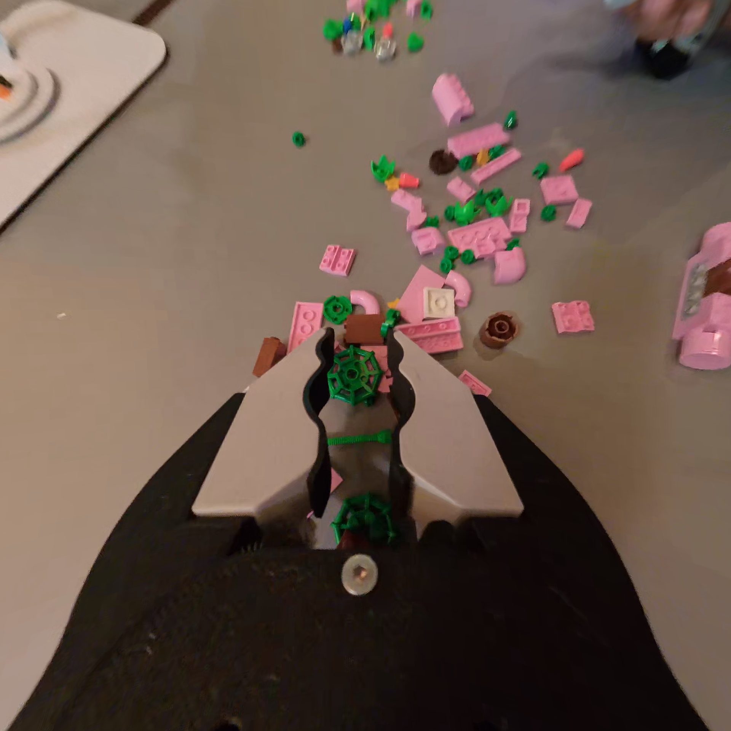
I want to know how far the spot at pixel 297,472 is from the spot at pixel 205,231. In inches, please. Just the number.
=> 7.2
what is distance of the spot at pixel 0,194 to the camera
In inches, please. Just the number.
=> 8.2
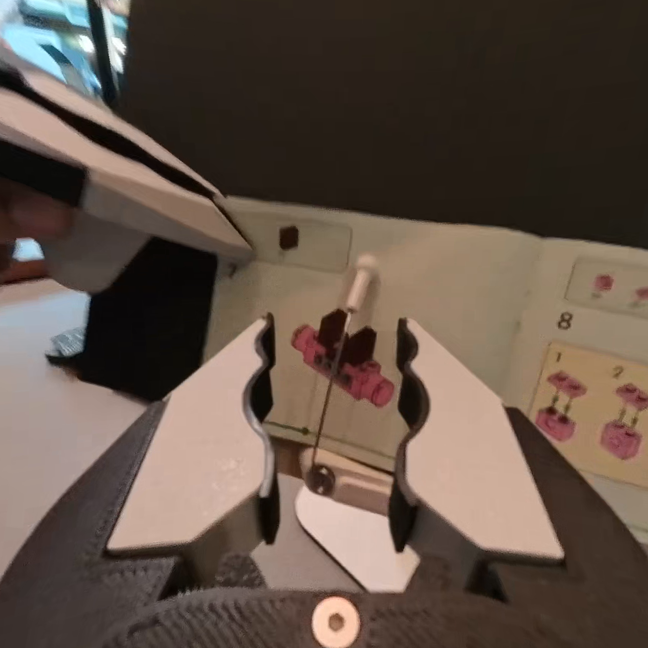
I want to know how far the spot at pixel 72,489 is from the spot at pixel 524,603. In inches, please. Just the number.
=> 3.1
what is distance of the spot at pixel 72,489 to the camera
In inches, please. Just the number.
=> 2.8
